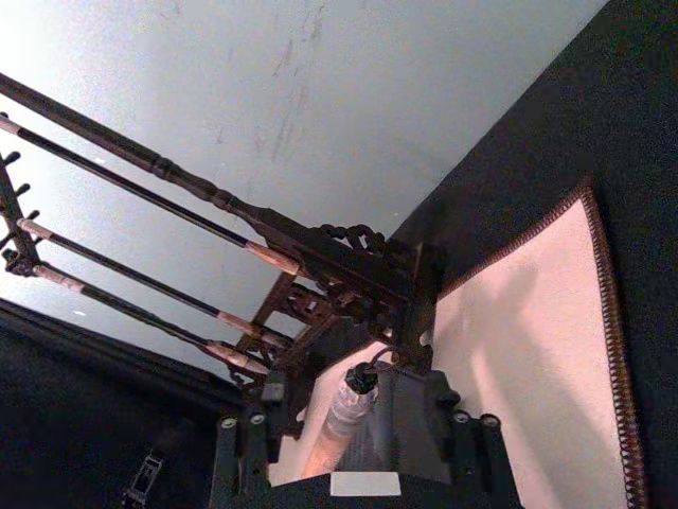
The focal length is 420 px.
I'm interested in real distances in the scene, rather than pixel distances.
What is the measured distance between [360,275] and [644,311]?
0.534ft

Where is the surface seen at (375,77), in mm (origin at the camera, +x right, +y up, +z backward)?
(33, 150, -352)

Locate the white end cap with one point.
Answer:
(349, 407)

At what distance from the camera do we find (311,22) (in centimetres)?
32.9

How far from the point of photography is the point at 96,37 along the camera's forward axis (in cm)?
39.1

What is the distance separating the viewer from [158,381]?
1.069 metres

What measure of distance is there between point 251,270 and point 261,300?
86mm

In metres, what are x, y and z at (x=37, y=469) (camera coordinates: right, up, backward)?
(-0.649, -0.466, -0.899)

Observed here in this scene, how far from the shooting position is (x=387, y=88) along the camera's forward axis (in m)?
0.356

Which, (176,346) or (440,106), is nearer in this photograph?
(440,106)

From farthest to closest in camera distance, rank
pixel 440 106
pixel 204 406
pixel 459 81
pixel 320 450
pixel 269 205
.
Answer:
pixel 204 406, pixel 269 205, pixel 440 106, pixel 459 81, pixel 320 450

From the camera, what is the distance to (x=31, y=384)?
0.982 metres

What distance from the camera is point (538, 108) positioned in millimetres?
286

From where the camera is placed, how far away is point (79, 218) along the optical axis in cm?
66.1

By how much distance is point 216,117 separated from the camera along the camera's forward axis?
0.429 m

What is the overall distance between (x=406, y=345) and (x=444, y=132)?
206 millimetres

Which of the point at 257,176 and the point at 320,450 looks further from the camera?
the point at 257,176

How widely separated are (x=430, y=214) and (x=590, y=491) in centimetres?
28.9
